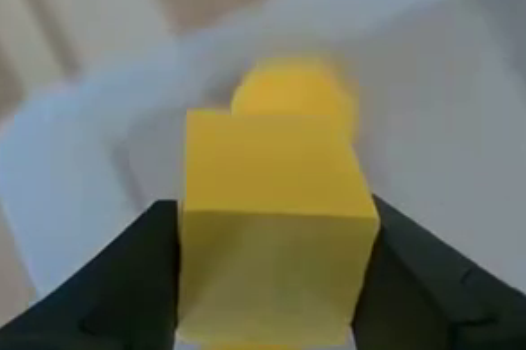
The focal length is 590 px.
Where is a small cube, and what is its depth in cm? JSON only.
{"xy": [277, 205], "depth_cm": 8.6}
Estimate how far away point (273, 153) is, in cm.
10.0
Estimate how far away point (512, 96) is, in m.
0.18
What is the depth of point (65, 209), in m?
0.22
